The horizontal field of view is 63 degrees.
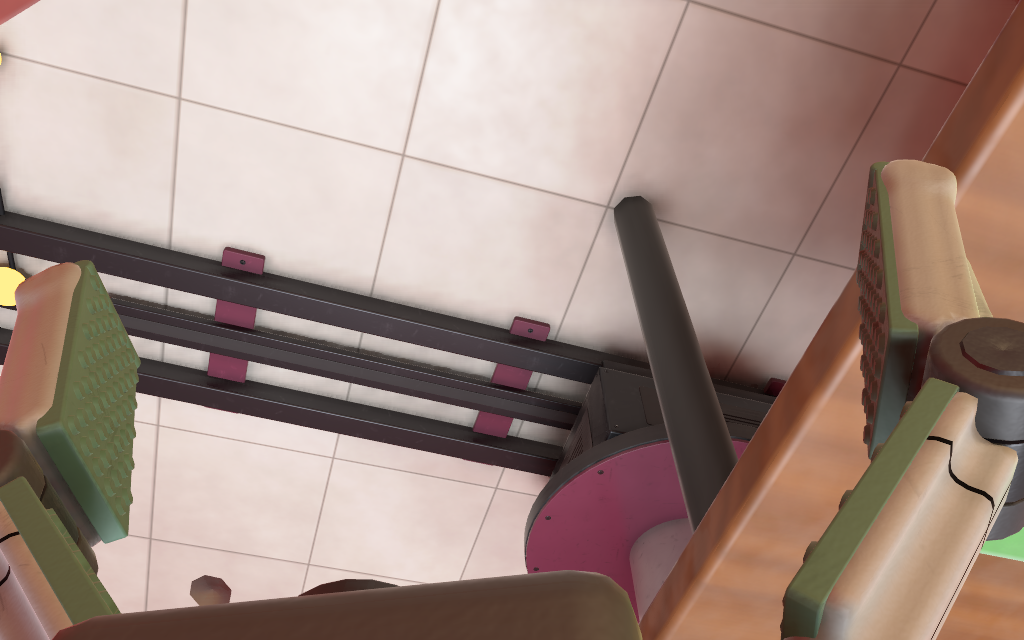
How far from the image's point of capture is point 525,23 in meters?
1.066

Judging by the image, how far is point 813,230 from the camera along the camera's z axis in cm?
124.9

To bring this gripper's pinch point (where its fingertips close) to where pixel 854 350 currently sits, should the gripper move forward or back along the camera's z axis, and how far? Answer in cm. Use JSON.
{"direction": "forward", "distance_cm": 30.8}

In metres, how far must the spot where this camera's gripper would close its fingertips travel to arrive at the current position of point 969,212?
0.350

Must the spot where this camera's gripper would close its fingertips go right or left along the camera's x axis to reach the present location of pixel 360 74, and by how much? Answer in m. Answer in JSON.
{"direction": "left", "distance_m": 0.191}

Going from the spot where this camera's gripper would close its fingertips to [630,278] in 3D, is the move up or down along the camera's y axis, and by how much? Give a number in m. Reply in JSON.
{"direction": "up", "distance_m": 0.043}

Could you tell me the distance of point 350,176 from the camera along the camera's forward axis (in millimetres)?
1182

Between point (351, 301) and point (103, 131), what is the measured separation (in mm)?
405

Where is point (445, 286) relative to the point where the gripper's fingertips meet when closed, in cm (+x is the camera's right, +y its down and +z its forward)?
(-9.6, -4.1, 113.3)

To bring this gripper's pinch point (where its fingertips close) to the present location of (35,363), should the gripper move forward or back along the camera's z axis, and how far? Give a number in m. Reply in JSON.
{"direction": "back", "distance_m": 0.031}

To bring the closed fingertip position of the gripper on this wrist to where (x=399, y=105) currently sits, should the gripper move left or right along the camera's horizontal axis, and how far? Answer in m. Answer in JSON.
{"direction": "left", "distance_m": 0.144}

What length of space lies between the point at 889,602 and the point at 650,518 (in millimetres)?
1177

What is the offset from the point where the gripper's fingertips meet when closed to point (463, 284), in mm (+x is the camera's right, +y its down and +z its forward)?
(-68, -44, 1132)

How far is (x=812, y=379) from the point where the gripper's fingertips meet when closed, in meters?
0.384

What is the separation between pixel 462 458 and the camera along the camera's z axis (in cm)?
144.7

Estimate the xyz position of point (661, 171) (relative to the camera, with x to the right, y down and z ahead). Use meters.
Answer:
(0.210, -0.209, 1.188)

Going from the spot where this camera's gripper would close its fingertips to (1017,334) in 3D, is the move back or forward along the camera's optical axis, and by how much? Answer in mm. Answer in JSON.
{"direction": "back", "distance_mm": 55}

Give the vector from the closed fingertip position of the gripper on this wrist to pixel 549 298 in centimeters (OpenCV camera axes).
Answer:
(6.4, -2.3, 115.0)

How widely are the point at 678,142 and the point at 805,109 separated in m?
0.173

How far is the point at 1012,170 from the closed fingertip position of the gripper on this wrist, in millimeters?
353
